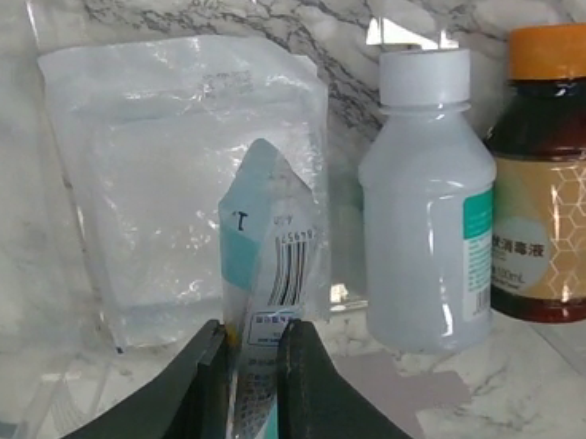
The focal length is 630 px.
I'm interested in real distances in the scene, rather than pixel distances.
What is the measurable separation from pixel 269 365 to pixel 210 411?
1.40 inches

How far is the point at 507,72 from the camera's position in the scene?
9.18 inches

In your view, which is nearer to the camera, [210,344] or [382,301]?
[210,344]

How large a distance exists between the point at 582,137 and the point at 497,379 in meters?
0.122

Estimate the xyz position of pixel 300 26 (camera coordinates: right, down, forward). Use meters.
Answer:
(0.002, -0.067, 0.221)

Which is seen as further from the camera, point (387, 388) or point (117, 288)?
point (387, 388)

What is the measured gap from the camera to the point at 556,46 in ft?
0.649

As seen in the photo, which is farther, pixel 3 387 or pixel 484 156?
pixel 3 387

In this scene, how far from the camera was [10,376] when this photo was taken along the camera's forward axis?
0.244 m

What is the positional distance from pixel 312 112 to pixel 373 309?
0.243 feet

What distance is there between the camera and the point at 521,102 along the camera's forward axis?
21.1 cm

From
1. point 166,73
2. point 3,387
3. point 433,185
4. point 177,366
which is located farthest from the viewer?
point 3,387

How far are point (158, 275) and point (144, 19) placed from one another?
92 mm

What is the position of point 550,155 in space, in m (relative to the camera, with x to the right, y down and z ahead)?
(0.082, -0.020, 0.200)

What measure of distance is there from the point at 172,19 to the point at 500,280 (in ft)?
0.478

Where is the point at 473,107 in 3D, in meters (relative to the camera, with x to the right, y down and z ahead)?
(0.067, -0.042, 0.236)

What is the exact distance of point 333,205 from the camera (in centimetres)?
24.1

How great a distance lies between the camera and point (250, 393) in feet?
0.448

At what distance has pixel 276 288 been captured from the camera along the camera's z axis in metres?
0.124

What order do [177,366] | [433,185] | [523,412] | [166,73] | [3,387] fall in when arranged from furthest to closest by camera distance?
[523,412], [3,387], [166,73], [433,185], [177,366]

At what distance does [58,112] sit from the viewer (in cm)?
21.7

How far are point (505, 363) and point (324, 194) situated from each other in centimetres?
11.6

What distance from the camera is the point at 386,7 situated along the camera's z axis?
0.730ft
